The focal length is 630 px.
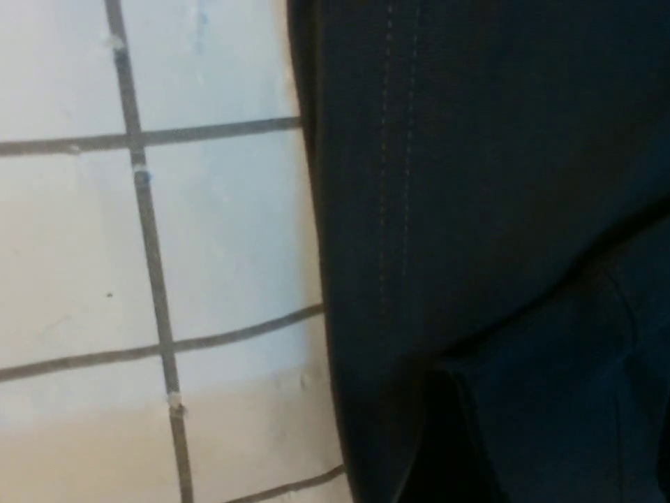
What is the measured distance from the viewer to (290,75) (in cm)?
11.6

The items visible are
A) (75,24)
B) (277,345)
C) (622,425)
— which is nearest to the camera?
(75,24)

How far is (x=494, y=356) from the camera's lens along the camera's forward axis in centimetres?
14.8

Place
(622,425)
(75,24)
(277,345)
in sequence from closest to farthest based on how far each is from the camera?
1. (75,24)
2. (277,345)
3. (622,425)

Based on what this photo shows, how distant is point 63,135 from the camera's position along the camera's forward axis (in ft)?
0.340

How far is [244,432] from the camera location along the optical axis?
13.2 centimetres

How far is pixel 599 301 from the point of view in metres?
0.155

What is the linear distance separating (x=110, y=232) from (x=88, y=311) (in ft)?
0.049

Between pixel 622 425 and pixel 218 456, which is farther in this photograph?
pixel 622 425

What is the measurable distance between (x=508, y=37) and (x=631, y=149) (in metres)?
0.043

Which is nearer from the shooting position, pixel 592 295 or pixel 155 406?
pixel 155 406

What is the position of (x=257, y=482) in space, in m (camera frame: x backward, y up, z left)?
(-0.136, -0.050, 0.017)

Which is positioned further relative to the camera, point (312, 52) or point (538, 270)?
point (538, 270)

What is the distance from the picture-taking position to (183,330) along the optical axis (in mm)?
121

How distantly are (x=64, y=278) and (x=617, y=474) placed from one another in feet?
0.494

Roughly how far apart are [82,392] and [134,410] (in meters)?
0.010

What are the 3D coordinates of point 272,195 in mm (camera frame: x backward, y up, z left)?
(-120, 11, 12)

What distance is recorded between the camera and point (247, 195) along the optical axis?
4.66 inches

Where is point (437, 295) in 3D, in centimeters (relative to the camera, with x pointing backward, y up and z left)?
(-13.8, -1.0, -2.2)

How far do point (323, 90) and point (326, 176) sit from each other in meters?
0.016

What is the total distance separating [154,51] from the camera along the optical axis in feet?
0.346

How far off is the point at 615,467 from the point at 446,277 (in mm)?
82

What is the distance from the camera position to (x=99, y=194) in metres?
0.108
